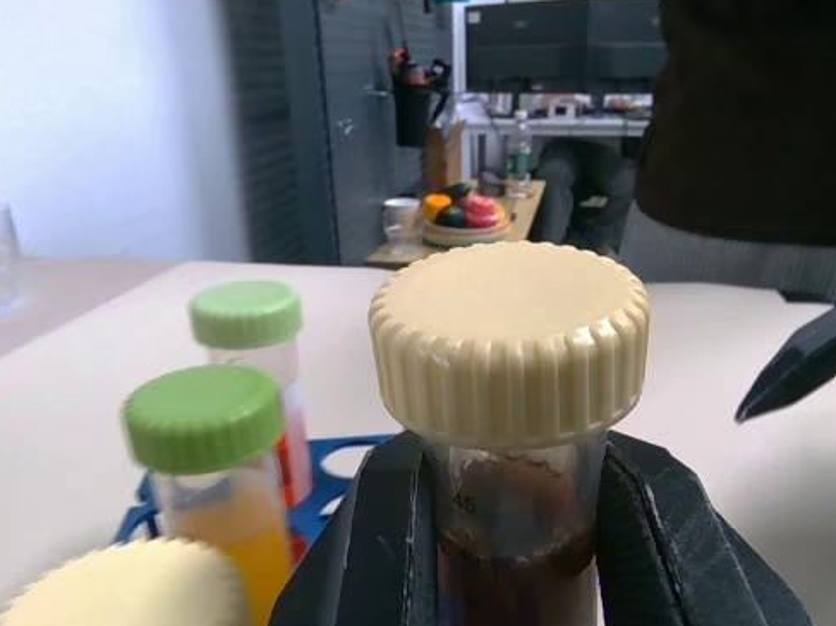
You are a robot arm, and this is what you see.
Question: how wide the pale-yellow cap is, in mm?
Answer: The pale-yellow cap has a width of 30 mm.

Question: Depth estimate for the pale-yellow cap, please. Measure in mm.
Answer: In camera coordinates, the pale-yellow cap has a depth of 68 mm.

